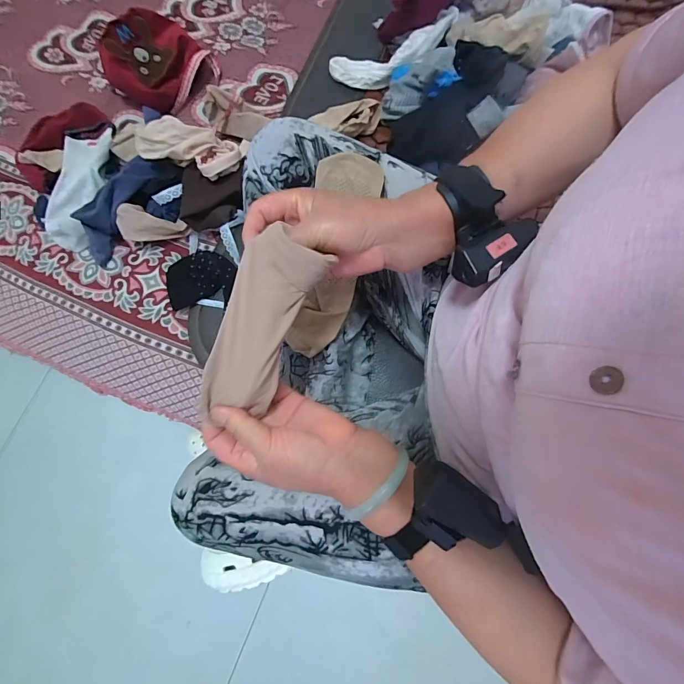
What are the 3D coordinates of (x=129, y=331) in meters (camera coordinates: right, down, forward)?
(-0.295, -0.015, 0.512)

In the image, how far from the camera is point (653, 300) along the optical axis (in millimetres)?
149

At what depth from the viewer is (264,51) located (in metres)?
0.639

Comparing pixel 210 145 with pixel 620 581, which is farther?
pixel 210 145

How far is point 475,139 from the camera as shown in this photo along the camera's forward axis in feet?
1.665

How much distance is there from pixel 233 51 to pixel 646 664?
86.7 centimetres

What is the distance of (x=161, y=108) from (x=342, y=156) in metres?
0.413

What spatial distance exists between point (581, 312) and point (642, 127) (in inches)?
3.89

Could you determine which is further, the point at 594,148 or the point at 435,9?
the point at 435,9

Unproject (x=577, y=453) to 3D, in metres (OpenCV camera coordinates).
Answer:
(0.102, 0.048, 0.160)

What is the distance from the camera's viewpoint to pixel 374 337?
484 millimetres

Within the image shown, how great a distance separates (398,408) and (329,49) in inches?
21.91

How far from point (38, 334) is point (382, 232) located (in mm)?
525

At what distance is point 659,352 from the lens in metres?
0.145

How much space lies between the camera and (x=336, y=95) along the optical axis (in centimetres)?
58.3

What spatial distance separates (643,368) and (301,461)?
21.9 centimetres

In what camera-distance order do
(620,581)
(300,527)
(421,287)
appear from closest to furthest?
(620,581), (300,527), (421,287)

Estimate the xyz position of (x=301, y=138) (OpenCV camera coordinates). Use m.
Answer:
(-0.044, -0.221, 0.399)

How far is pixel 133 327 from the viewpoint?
51.2cm

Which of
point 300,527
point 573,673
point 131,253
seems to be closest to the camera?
point 573,673

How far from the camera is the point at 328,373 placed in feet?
1.410

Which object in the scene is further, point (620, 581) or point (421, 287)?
point (421, 287)

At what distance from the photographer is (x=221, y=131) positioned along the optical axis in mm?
588
